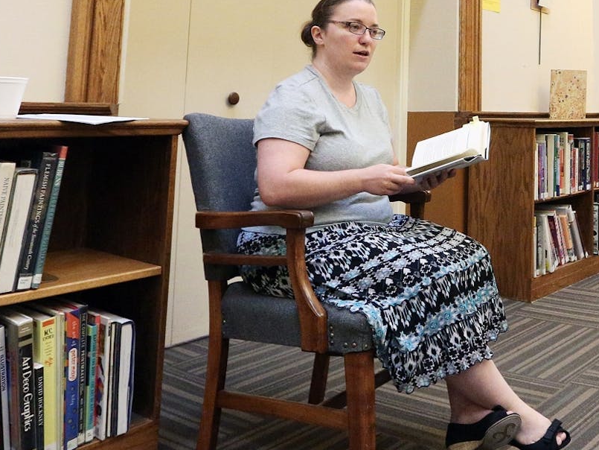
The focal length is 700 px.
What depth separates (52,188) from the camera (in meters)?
1.50

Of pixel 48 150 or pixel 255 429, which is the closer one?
pixel 48 150

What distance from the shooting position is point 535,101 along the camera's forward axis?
4.27m

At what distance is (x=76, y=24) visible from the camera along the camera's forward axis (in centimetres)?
206

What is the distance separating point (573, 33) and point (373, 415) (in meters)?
3.96

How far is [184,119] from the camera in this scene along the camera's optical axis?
169cm

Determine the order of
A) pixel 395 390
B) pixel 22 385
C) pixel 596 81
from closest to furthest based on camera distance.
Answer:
pixel 22 385
pixel 395 390
pixel 596 81

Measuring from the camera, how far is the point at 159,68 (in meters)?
2.55

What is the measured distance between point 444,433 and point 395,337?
63 centimetres

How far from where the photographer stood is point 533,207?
335 centimetres

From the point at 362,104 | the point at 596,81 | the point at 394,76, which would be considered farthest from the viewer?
the point at 596,81

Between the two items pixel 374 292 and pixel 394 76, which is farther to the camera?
pixel 394 76

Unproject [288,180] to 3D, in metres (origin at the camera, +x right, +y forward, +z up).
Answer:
(-0.02, 1.52, 0.10)

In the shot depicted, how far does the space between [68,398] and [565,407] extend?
4.62ft

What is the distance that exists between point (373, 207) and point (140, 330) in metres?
0.65

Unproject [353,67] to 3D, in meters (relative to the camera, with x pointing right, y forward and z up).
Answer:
(0.14, 1.72, 0.39)

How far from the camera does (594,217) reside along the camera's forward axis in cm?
393

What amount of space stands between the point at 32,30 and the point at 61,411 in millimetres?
1057

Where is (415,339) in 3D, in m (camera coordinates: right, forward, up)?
(0.24, 1.45, -0.24)

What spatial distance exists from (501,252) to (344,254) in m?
2.16

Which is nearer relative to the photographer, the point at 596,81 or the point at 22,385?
the point at 22,385

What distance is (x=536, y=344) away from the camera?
2.70 metres

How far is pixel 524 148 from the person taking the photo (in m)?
3.38
